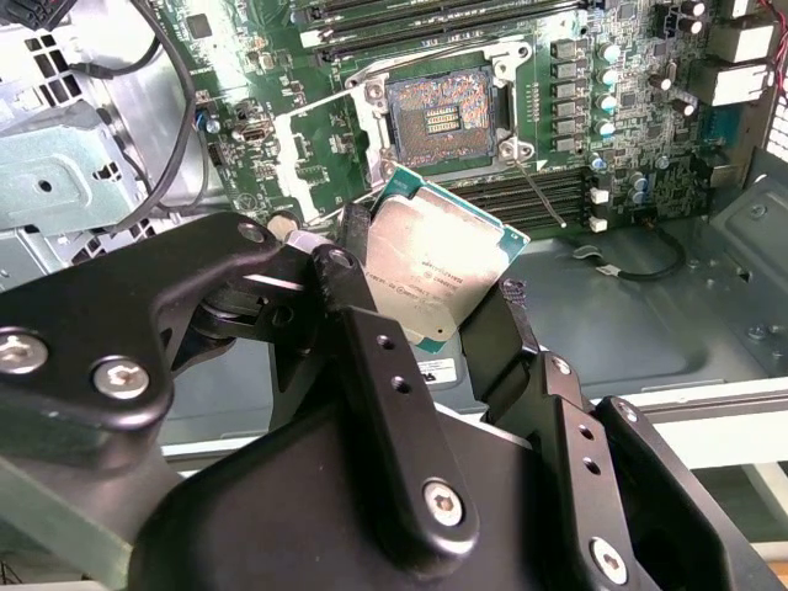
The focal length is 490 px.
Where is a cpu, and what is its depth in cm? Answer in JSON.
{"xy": [427, 261], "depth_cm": 14.5}
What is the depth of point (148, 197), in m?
0.244
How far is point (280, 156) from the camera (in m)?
0.245
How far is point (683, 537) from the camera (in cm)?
8.7
